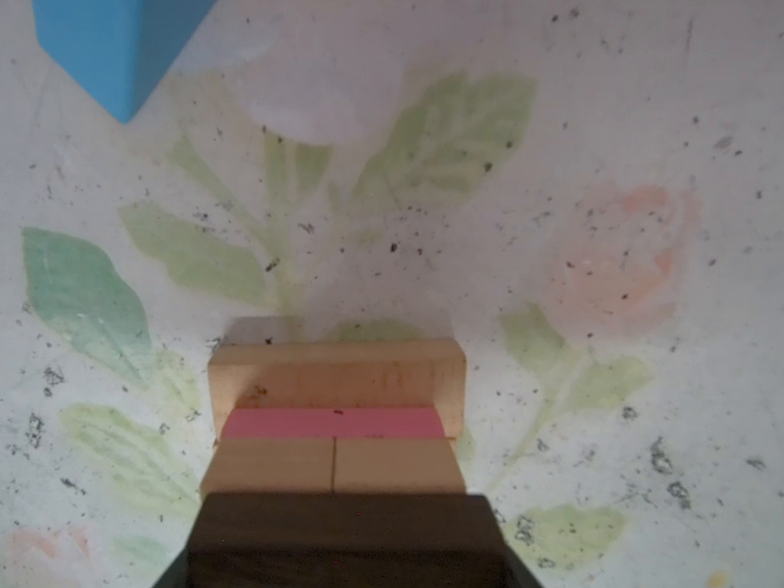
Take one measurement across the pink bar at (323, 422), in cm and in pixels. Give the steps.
True span ≈ 5.9 cm
Opposite edges: (226, 423), (441, 422)
Span in the image = √((441 - 226)² + (423 - 422)²) = 215 px
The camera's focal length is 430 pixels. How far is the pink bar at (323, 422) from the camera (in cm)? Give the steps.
Depth = focal length × true span / span in the image = 430 × 5.9 / 215 = 11.8 cm
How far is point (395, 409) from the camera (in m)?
0.124
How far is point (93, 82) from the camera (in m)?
0.111
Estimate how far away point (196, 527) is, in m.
0.084
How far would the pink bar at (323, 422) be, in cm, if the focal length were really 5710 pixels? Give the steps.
Depth = focal length × true span / span in the image = 5710 × 5.9 / 215 = 156.7 cm
